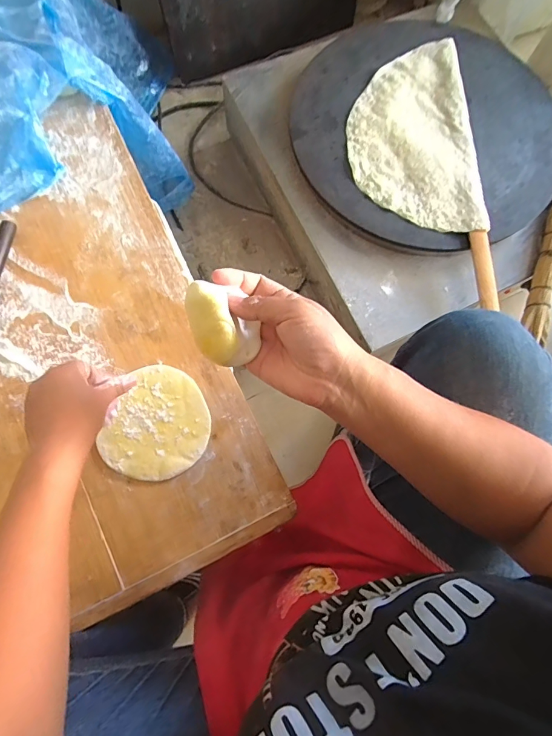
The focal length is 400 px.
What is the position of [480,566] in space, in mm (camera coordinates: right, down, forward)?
(208, 202, 404)

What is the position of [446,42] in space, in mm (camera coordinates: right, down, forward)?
(341, -651, 796)

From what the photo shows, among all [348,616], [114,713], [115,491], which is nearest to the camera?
[348,616]

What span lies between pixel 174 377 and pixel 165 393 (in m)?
0.023

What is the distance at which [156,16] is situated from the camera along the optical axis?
886 millimetres

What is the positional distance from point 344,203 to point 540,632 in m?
0.657

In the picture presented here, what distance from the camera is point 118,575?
47.5 cm

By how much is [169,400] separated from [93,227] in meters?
0.281

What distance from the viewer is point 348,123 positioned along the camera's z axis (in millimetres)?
754

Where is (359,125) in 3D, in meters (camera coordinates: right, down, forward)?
(0.158, -0.458, 0.751)

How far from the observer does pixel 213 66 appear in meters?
1.011

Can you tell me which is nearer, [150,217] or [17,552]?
[17,552]

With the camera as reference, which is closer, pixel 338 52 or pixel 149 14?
pixel 338 52

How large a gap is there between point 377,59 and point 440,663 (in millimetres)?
994

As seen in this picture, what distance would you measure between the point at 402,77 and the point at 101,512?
931 mm

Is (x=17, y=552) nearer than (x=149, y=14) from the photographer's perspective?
Yes

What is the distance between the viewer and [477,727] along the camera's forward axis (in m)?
0.202

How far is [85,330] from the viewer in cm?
53.8

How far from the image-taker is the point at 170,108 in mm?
988

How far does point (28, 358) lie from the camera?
527 mm

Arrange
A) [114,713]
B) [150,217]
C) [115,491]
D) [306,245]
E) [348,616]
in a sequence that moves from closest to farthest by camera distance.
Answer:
[348,616]
[114,713]
[115,491]
[150,217]
[306,245]

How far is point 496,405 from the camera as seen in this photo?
35.9 cm

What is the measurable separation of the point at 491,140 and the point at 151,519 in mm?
869
